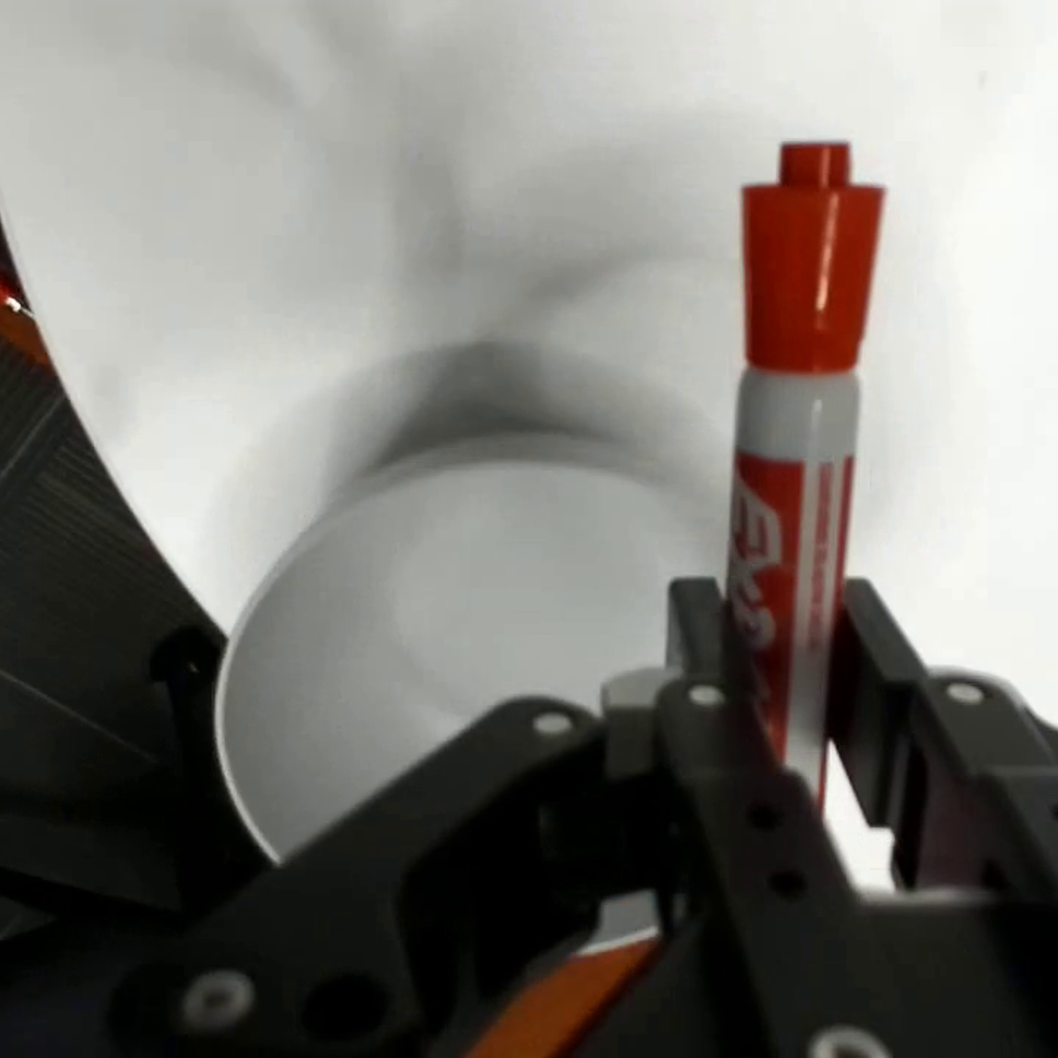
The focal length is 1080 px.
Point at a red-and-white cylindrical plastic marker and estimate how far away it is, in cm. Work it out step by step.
Position in the image: (795, 456)
Opposite edges: (733, 468), (853, 479)
Apparent size = √((853 - 733)² + (479 - 468)²) = 121 px
Physical size ≈ 1.6 cm
Distance = focal length · physical size / apparent size = 1080 · 1.6 / 121 = 14.3 cm
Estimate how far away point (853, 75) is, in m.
0.300
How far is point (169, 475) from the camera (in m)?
0.328
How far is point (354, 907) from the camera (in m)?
0.092
